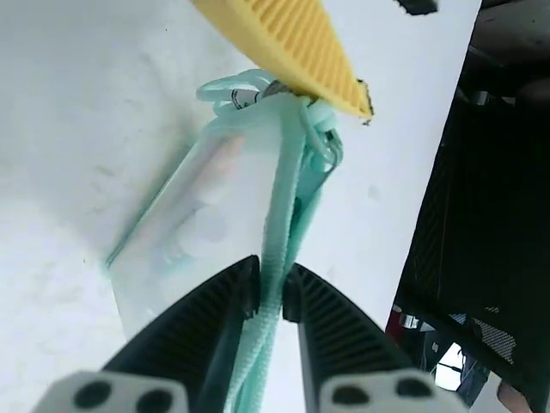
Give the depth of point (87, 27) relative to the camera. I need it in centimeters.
Estimated at 22.6 cm.
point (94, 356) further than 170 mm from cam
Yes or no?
yes
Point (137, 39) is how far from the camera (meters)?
About 0.242 m.
